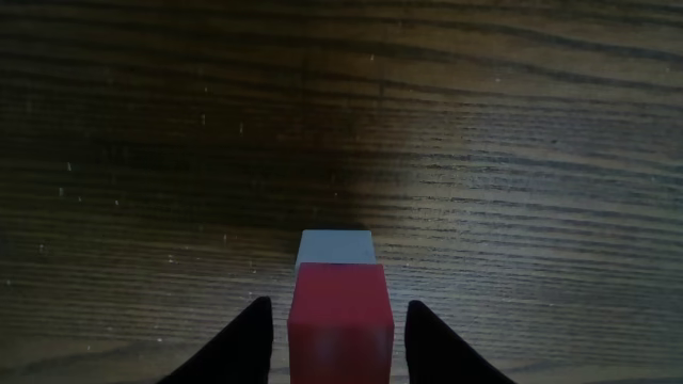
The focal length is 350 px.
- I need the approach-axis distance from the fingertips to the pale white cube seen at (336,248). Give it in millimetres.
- 27 millimetres
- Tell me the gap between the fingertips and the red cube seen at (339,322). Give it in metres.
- 0.015 metres
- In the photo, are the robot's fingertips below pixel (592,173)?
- yes
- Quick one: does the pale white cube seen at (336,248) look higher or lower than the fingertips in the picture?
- higher
